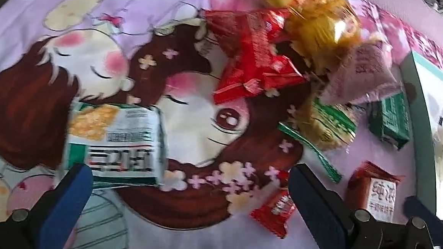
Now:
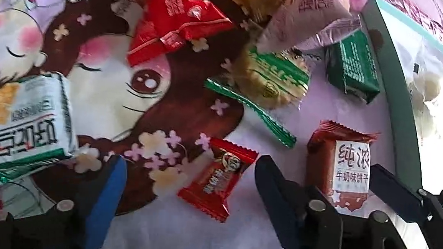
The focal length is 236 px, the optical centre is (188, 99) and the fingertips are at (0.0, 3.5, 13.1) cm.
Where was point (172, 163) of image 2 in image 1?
[246, 189]
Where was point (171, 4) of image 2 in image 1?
[259, 57]
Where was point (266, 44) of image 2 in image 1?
[328, 98]
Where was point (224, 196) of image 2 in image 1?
[286, 217]
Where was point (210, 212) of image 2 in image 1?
[273, 229]
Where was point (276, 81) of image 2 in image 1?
[332, 128]
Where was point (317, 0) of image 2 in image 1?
[370, 65]
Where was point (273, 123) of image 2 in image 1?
[326, 162]
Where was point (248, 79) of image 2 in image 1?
[310, 125]
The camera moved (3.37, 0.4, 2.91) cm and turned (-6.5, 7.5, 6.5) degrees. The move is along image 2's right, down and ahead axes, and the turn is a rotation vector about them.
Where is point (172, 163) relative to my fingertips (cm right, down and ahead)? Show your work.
Same point in image 1: (246, 189)
Lens distortion: too large to triangulate
Depth ≈ 12.9 cm
Right of the camera = (x - centre x) * depth / focal length = (172 - 188) * 12.9 / 236 = -0.9 cm
Down from the camera = (y - centre y) * depth / focal length = (163 - 99) * 12.9 / 236 = 3.5 cm
Offset = (right, down, depth) - fingertips = (-0.9, 3.5, 12.9) - (0.0, 3.5, 13.1) = (-0.9, 0.0, -0.2) cm
Between the fingers? yes
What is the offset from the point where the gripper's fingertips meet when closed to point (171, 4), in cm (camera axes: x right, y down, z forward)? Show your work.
Same point in image 1: (259, 57)
Lens distortion: too large to triangulate
Depth ≈ 12.6 cm
Right of the camera ≈ -1.0 cm
Down from the camera ≈ -5.4 cm
Offset = (right, down, depth) - fingertips = (-1.0, -5.4, 12.6) - (0.0, 3.5, 13.1) = (-1.0, -8.9, -0.5) cm
Between the fingers? no
